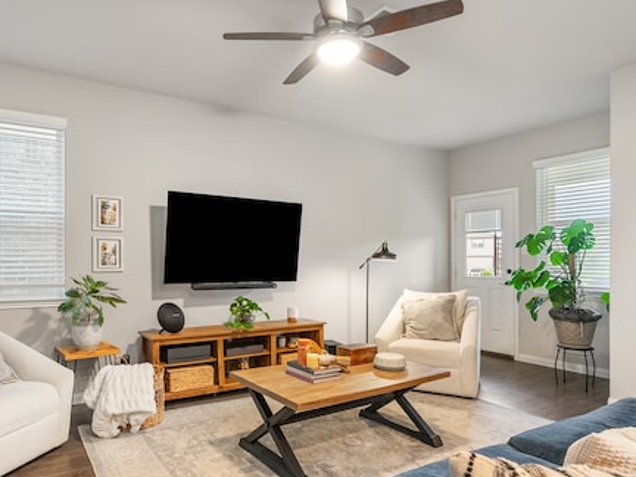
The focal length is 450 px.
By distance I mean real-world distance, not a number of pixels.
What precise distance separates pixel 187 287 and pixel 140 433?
1.48 meters

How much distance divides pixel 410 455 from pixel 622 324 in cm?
227

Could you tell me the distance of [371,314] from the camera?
216 inches

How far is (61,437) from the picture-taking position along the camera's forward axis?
254cm

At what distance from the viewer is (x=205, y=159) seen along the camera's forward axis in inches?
167

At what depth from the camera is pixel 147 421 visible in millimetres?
2960

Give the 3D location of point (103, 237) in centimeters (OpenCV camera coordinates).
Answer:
(-183, -1, 363)

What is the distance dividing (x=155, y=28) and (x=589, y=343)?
15.1 feet

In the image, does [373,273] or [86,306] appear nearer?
[86,306]

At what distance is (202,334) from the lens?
11.9 ft

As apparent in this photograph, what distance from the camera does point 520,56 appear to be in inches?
144

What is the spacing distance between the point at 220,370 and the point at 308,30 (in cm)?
270

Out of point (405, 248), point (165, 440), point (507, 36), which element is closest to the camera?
point (165, 440)

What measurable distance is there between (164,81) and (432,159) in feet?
12.6

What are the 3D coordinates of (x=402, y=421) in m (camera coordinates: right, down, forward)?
(0.59, 1.32, 3.23)

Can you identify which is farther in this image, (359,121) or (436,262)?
(436,262)

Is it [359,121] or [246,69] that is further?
[359,121]

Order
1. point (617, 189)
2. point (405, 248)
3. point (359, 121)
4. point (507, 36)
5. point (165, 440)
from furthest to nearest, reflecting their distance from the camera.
1. point (405, 248)
2. point (359, 121)
3. point (617, 189)
4. point (507, 36)
5. point (165, 440)

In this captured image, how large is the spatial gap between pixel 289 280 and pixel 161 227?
139 centimetres

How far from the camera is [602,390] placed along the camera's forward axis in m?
4.34

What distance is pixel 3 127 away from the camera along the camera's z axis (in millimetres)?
3238

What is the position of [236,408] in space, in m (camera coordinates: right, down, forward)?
(-0.67, 1.37, 3.48)

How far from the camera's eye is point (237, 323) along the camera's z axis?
3.87m
